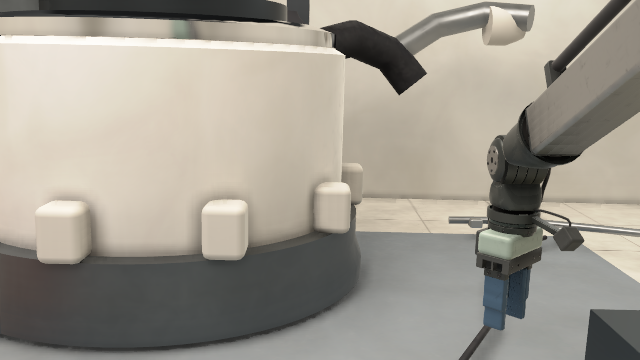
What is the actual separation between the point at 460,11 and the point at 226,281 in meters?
1.673

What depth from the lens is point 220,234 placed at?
1383 mm

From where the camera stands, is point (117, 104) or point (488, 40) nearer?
point (117, 104)

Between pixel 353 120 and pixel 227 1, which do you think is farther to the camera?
pixel 353 120

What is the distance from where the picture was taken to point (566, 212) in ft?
9.689

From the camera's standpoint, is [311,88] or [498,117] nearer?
[311,88]

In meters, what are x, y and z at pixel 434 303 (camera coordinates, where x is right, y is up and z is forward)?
(0.322, -0.347, 1.713)

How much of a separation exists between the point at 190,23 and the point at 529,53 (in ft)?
6.733

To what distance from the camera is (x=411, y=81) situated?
2505 millimetres

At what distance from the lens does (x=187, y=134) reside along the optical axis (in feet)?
4.555

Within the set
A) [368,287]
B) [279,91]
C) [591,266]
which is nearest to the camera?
[279,91]

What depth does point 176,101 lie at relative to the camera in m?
1.368

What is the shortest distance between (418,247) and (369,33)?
0.866m

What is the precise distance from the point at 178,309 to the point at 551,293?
3.595 ft

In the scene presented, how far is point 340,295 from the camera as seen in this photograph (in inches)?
66.91

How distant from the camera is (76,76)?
4.394 feet

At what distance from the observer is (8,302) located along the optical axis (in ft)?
4.656

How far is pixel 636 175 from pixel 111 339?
2.778 m

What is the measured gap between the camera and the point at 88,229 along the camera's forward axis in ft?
4.547

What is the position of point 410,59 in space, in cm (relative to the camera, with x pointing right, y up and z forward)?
(37.3, 49.7, 251.6)

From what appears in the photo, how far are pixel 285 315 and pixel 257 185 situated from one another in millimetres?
333

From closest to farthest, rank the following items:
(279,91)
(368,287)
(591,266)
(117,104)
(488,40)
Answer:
(117,104) → (279,91) → (368,287) → (591,266) → (488,40)

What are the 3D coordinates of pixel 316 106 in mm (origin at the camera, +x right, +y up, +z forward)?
(-9, 194, 1606)
